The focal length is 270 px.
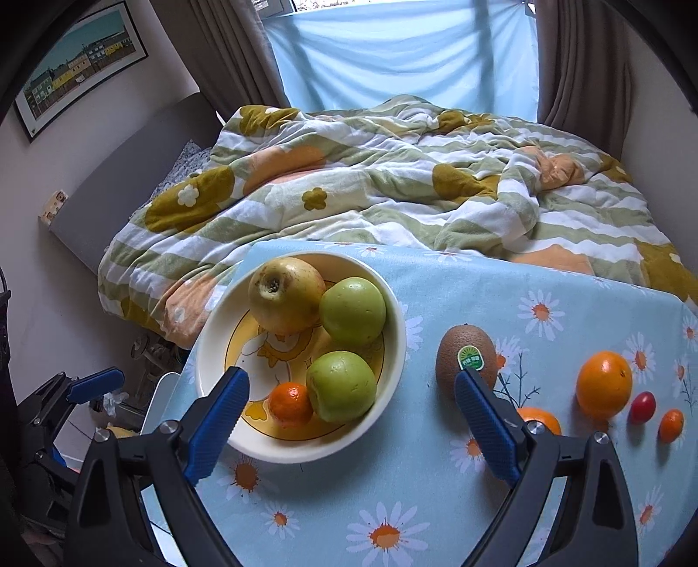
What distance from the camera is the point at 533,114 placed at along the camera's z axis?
866mm

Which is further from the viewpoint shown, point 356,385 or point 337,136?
point 337,136

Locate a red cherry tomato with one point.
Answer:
(642, 406)

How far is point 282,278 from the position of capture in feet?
0.705

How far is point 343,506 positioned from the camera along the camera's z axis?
165mm

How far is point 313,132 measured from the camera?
2.231ft

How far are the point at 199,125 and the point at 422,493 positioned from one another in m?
1.635

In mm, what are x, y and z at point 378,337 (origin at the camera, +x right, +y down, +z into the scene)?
(24, 34, 223)

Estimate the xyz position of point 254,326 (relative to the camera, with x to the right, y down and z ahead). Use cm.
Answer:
(-10.0, 3.0, 26.9)

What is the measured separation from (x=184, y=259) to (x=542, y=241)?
898 millimetres

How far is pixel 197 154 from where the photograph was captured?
1.009 metres

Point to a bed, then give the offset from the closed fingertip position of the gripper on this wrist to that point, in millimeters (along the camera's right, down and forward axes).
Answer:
[392, 187], offset (104, -304, 478)

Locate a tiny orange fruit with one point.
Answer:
[671,425]

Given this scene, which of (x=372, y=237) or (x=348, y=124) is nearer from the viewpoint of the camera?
(x=372, y=237)

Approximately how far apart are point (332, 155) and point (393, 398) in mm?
747

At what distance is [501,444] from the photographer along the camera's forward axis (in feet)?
0.215

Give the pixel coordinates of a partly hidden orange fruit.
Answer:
[550, 422]

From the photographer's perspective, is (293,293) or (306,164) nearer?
(293,293)

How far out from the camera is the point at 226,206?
726 mm

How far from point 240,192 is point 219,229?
0.141 m

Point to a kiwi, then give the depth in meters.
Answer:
(464,357), 0.177 meters

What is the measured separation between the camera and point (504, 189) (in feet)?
1.569
